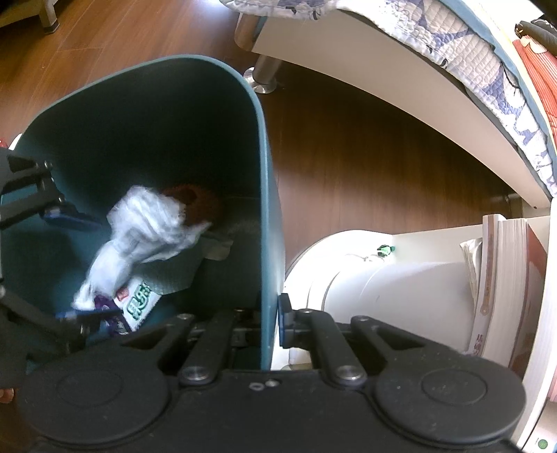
- camera-to-spot at (318, 328) distance: 0.087 metres.
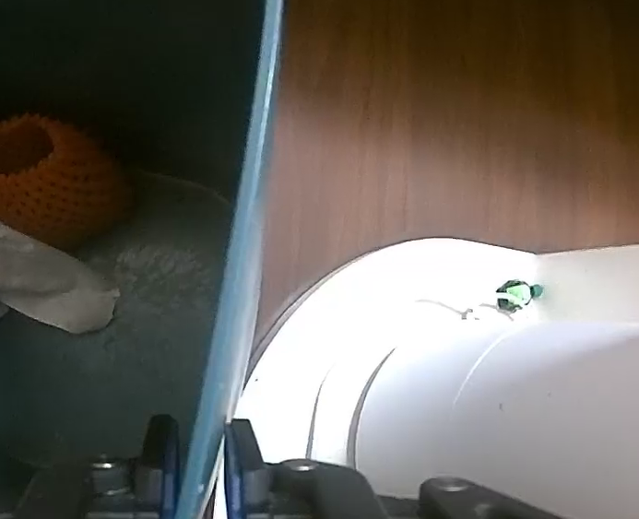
- camera-to-spot at (512, 100) distance: 0.573 metres.
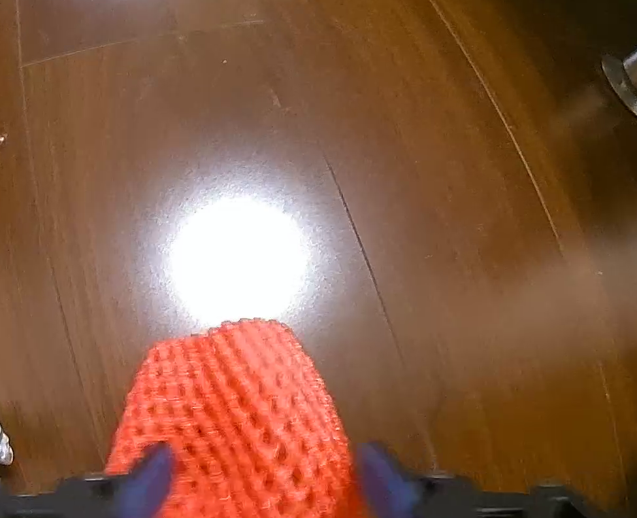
- camera-to-spot at (264, 513) distance: 0.113 metres.
